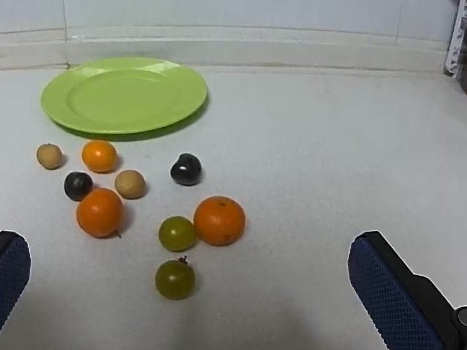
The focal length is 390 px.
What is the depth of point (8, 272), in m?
0.089
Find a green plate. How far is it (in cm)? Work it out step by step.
Position in the image: (115, 95)
Edge pixels: (41, 95), (206, 95)
Size in the image = 206 - 41 = 165 px
Physical size ≈ 21.5 cm
Distance from the camera = focal length * physical size / size in the image = 390 * 21.5 / 165 = 50.8 cm
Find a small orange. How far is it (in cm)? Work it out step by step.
Position in the image: (220, 220)
Edge pixels: (193, 220), (245, 220)
Size in the image = 245 - 193 = 52 px
Physical size ≈ 4.0 cm
Distance from the camera = focal length * physical size / size in the image = 390 * 4.0 / 52 = 30.0 cm
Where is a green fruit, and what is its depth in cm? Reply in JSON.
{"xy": [175, 277], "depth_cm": 24.7}
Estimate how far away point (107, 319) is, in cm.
23.5
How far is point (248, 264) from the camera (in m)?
0.281
